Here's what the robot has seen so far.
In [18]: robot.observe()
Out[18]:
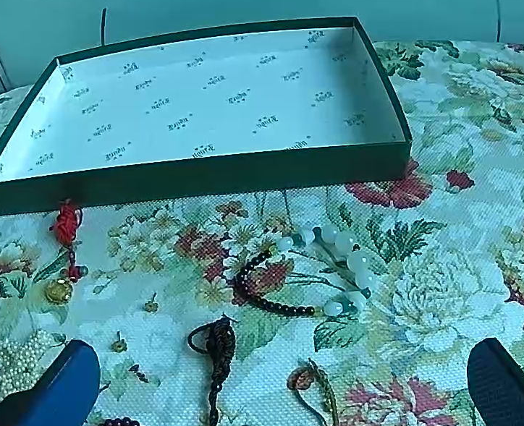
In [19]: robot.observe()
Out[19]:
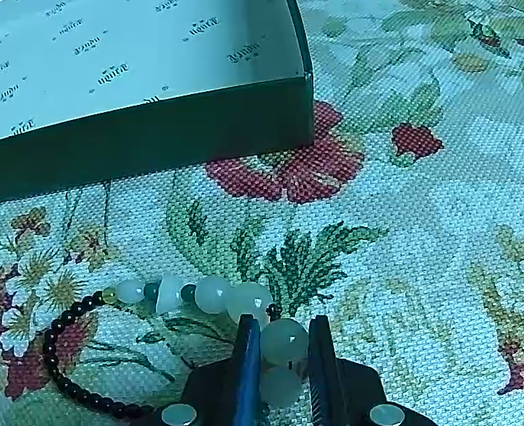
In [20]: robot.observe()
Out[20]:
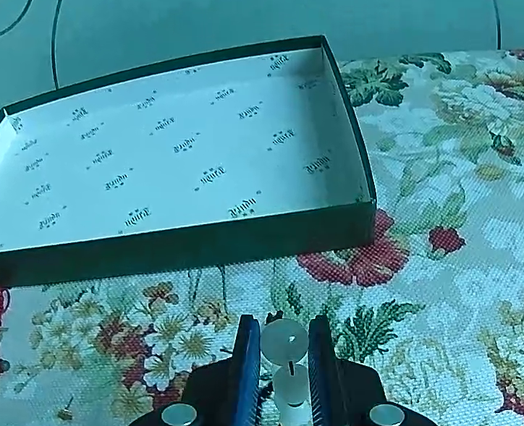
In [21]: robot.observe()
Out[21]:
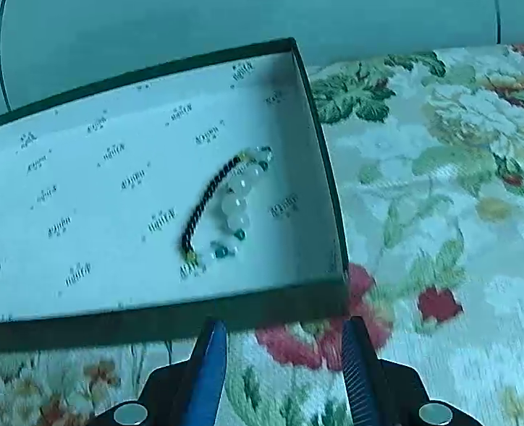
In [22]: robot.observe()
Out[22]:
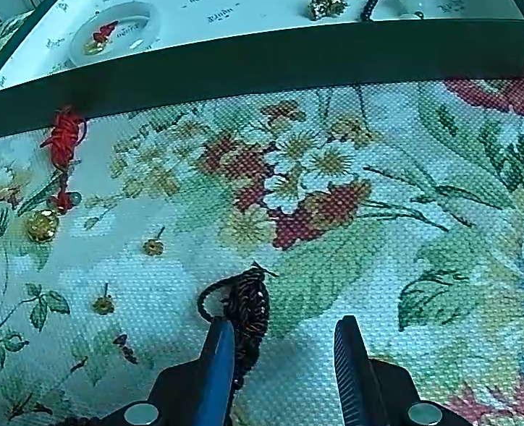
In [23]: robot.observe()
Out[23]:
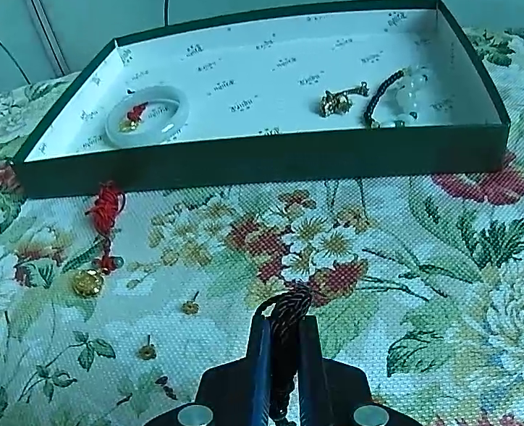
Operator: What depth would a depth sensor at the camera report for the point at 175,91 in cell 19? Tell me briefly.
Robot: It's about 21 cm away.
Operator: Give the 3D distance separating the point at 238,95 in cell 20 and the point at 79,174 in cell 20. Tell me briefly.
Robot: 15 cm
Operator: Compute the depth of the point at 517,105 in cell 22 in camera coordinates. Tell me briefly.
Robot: I'd say 18 cm.
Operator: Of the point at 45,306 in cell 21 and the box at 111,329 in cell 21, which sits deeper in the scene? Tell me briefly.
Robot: The point at 45,306 in cell 21 is more distant.
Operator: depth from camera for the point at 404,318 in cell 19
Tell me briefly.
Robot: It's 13 cm away.
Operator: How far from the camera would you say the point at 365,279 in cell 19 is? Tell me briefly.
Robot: 14 cm, roughly.
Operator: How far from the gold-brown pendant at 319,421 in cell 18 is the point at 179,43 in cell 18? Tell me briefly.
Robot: Close to 39 cm.
